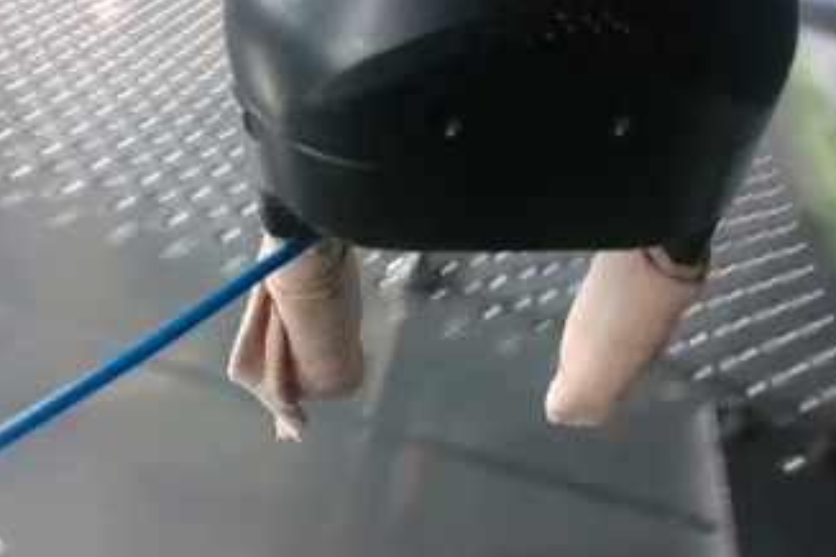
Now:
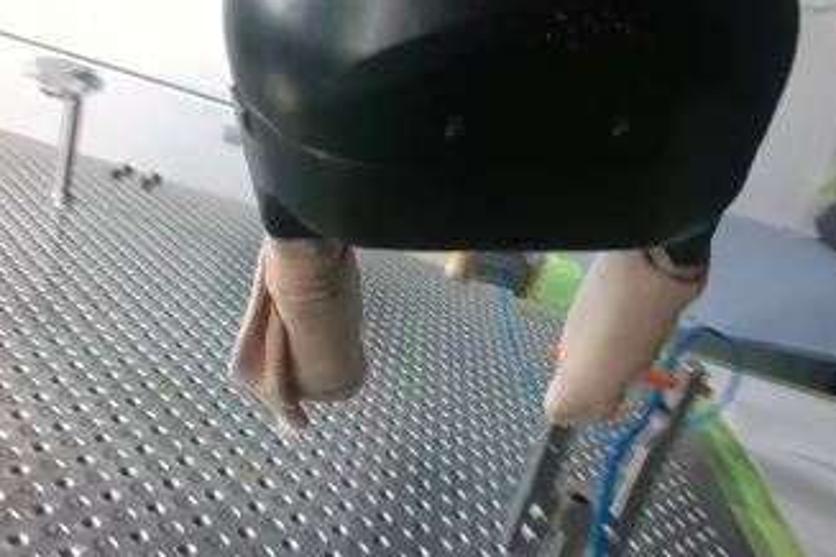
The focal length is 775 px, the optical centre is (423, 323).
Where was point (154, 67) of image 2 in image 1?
out of view
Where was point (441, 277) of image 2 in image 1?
out of view
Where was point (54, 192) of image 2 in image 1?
out of view
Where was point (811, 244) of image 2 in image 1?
out of view
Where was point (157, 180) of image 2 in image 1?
out of view
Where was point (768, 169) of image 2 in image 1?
out of view
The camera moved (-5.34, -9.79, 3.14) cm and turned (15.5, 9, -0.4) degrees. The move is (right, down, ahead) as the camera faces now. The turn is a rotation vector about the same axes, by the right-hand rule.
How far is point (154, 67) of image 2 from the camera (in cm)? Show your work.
Match in image 1: out of view, so can't triangulate
Depth by eye: about 123.1 cm
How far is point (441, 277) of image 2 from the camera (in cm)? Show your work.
Match in image 1: out of view, so can't triangulate
Depth by eye: about 80.5 cm
